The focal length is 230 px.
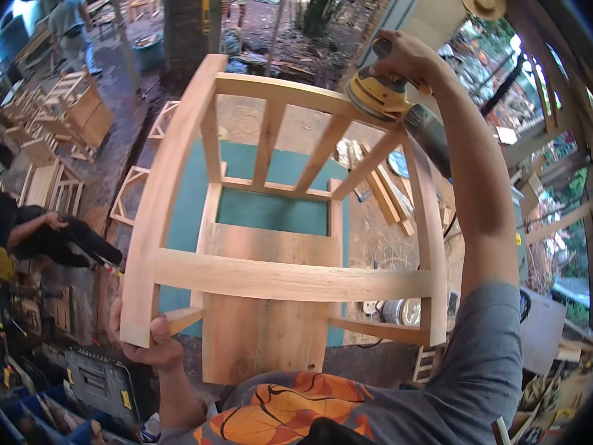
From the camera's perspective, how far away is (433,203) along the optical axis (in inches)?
13.43

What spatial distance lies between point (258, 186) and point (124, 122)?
1.976 metres

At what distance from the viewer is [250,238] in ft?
2.036

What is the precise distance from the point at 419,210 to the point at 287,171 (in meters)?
0.557

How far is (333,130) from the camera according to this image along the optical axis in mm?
449

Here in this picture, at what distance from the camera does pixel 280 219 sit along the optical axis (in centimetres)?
74.3

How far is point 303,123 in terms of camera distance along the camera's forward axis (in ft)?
3.000

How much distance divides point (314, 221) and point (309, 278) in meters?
0.520

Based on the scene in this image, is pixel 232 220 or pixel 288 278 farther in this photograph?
pixel 232 220

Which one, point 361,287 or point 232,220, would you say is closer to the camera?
point 361,287

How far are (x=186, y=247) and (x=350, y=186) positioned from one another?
53.8cm

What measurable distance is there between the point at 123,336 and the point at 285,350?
1.718 ft

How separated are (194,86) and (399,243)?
882 mm

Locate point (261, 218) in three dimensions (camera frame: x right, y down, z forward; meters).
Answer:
(-0.111, -0.012, 0.722)

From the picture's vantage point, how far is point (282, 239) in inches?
25.15

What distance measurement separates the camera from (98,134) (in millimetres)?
1303

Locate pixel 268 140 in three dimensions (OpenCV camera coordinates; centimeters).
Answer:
(-6.4, -18.5, 49.0)

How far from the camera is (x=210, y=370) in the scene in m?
0.540

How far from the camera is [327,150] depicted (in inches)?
19.85

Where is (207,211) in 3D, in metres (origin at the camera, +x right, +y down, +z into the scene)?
(-0.268, -0.034, 0.654)
